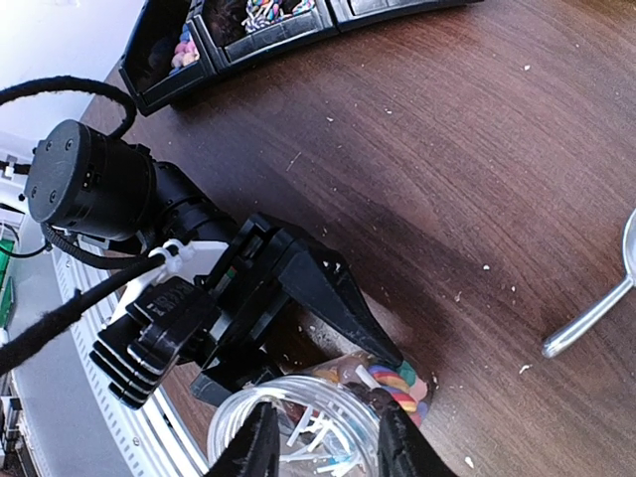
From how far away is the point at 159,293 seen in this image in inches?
4.25

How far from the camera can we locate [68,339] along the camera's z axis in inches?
14.74

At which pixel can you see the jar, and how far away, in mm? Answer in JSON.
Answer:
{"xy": [297, 437], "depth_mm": 134}

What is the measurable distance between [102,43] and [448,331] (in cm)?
71.8

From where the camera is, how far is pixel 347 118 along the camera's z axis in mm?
250

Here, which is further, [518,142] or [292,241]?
[518,142]

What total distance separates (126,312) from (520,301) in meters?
0.20

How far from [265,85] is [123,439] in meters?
0.41

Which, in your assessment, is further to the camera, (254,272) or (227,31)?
(227,31)

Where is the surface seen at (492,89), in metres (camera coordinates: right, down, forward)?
(0.121, -0.104, 0.205)

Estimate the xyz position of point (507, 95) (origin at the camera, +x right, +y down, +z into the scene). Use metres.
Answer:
(0.130, -0.099, 0.199)

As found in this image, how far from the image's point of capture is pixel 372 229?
224 millimetres

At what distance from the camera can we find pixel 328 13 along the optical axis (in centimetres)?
23.0

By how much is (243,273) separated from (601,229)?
21.2cm

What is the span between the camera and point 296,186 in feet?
0.84

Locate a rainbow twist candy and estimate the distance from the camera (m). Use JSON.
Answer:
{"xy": [393, 384], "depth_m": 0.149}

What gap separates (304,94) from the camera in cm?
27.3

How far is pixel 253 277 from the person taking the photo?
15.8cm

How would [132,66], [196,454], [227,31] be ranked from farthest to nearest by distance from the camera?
[132,66] > [227,31] > [196,454]
